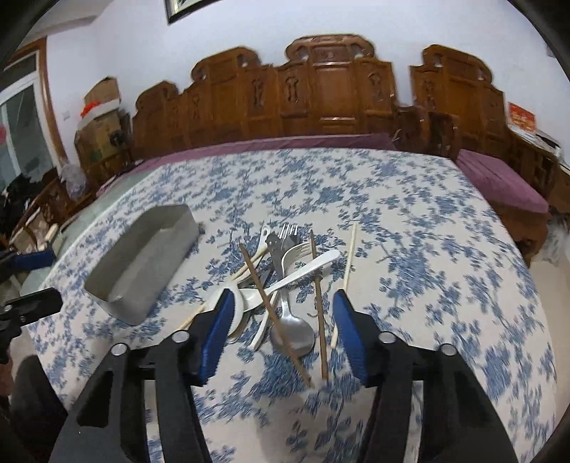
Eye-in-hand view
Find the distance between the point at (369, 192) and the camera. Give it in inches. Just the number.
15.4

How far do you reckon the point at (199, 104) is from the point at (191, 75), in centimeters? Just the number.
26.0

